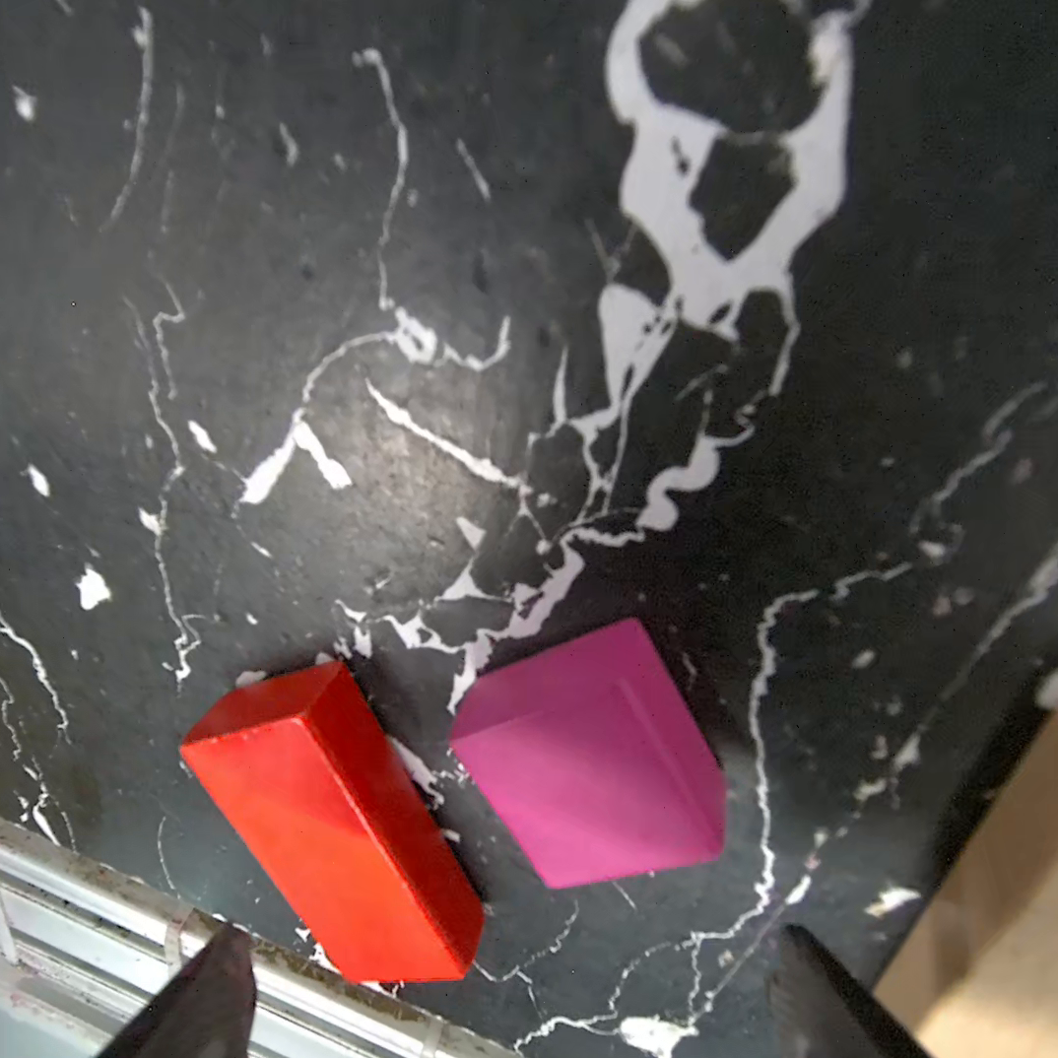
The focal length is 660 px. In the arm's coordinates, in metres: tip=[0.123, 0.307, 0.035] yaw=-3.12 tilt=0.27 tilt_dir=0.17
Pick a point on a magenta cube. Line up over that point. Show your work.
Magenta cube: at (578, 745)
Spot straight below the gripper: (538, 890)
Offset right in the picture ~ 0.005 m
Offset up in the picture ~ 0.029 m
Picture right, in the arm's axes = (cos(yaw), sin(yaw)) = (cos(-3.12), sin(-3.12)) = (-1.000, -0.022)
Picture up, in the arm's axes = (-sin(yaw), cos(yaw)) = (0.022, -1.000)
Move = offset right * picture right + offset up * picture up = 0.005 * (-1.000, -0.022) + 0.029 * (0.022, -1.000) = (-0.004, -0.029) m
New position = tip + move = (0.123, 0.307) + (-0.004, -0.029) = (0.119, 0.278) m
Distance to move = sqrt((-0.004)**2 + (-0.029)**2) = 0.029 m
Already lined up (within 0.02 m)? 0.029 >= 0.02, so no
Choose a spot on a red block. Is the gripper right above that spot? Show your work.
Red block: at (290, 754)
Spot straight below the gripper: (538, 890)
Offset right in the picture ~ -0.042 m
Offset up in the picture ~ 0.016 m
Picture right, in the arm's axes = (cos(yaw), sin(yaw)) = (cos(-3.12), sin(-3.12)) = (-1.000, -0.022)
Picture up, in the arm's axes = (-sin(yaw), cos(yaw)) = (0.022, -1.000)
Move = offset right * picture right + offset up * picture up = -0.042 * (-1.000, -0.022) + 0.016 * (0.022, -1.000) = (0.042, -0.015) m
New position = tip + move = (0.123, 0.307) + (0.042, -0.015) = (0.165, 0.292) m
Distance to move = sqrt(0.042**2 + (-0.015)**2) = 0.045 m
Lined up (within 0.02 m)? 0.045 >= 0.02, so no
